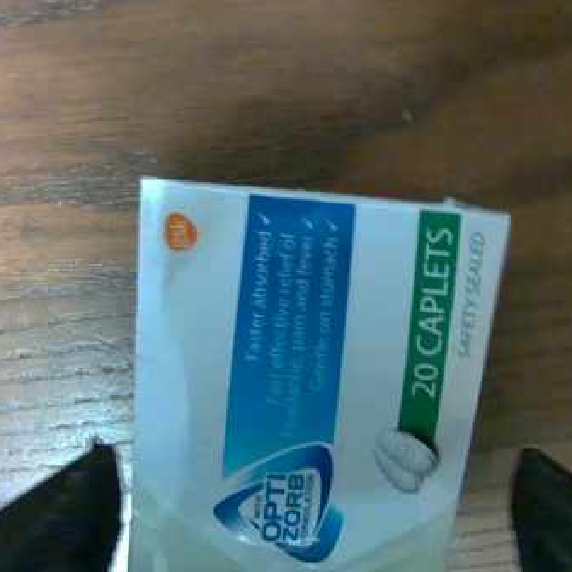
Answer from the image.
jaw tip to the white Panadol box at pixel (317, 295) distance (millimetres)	44
